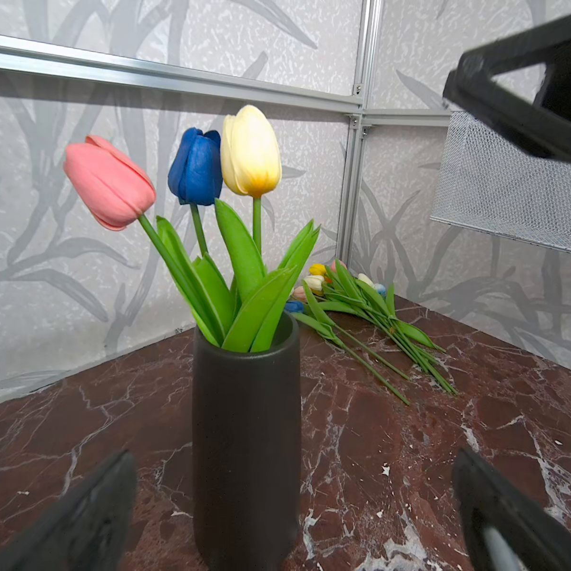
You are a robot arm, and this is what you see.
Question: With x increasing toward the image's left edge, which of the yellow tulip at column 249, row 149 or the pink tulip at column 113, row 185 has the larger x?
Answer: the pink tulip

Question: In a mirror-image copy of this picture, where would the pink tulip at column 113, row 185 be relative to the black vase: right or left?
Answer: right

